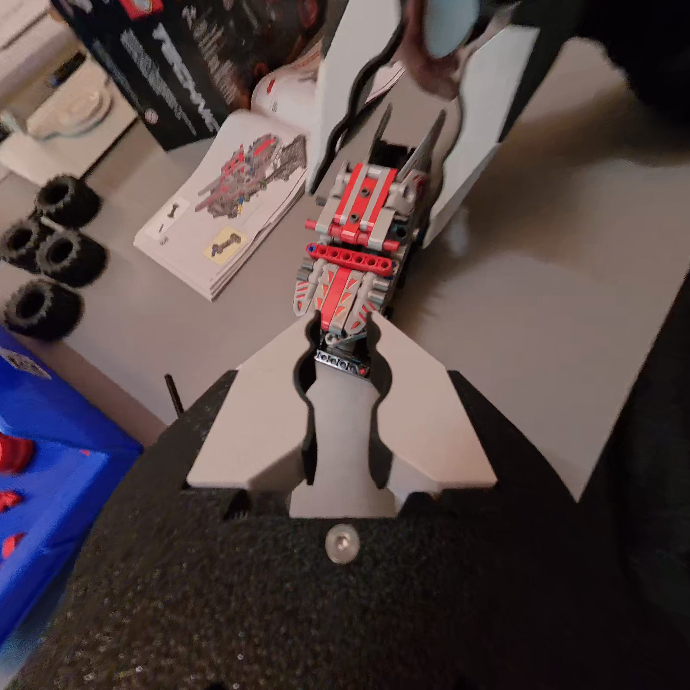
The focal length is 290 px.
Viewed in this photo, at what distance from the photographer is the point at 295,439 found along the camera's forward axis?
0.073 m

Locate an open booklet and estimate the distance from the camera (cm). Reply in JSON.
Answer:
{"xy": [231, 209], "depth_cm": 29.3}

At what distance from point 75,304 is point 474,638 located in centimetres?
38.3

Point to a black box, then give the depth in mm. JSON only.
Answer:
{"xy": [179, 67], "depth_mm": 269}

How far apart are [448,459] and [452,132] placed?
32.3 centimetres

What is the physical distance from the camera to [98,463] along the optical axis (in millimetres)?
183

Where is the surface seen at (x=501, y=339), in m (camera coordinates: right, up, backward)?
(0.117, 0.004, -0.215)

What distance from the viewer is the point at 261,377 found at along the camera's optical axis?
9.3 cm

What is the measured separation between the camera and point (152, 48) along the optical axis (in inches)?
10.05

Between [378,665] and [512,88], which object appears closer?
[378,665]

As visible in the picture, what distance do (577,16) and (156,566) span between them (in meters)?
0.228

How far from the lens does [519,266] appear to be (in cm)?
23.0

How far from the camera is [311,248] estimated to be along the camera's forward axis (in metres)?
0.180

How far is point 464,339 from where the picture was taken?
0.220m

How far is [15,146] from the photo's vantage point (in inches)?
15.11

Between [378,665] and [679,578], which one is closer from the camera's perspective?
[378,665]

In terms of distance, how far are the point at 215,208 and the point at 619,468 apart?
1.316 ft

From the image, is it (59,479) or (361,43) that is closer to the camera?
(361,43)

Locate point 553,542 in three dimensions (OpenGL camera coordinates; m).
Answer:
(0.039, -0.037, -0.054)

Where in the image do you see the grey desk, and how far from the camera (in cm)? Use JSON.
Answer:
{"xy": [523, 298], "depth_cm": 22.2}
